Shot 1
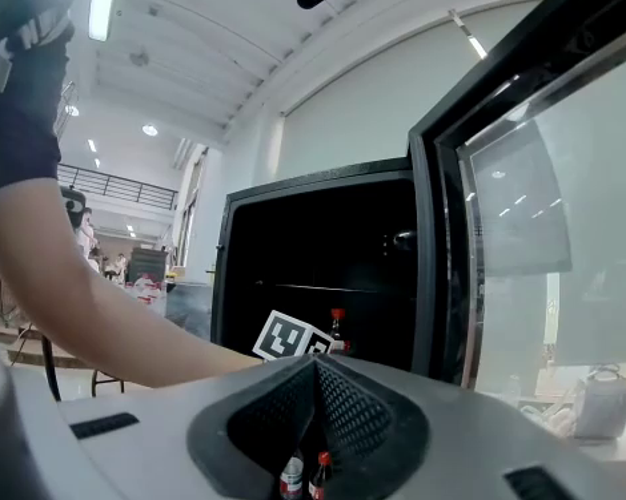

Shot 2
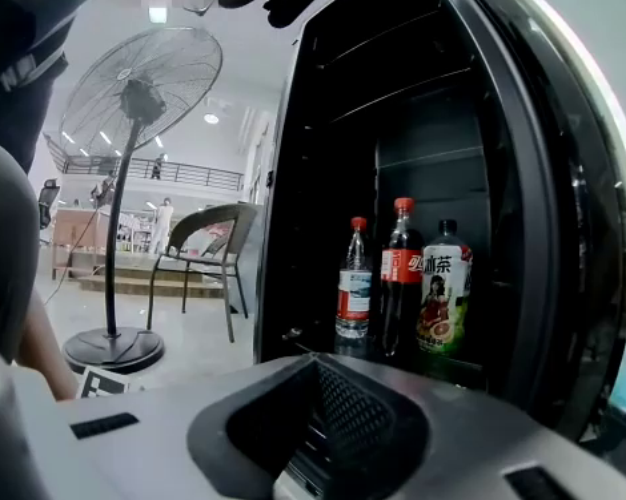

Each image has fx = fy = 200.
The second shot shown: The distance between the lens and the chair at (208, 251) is 4.4 ft.
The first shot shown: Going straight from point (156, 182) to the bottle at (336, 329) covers 28.8 ft.
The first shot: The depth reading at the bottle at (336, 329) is 1.4 ft.
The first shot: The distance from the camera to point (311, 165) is 5.2 ft.
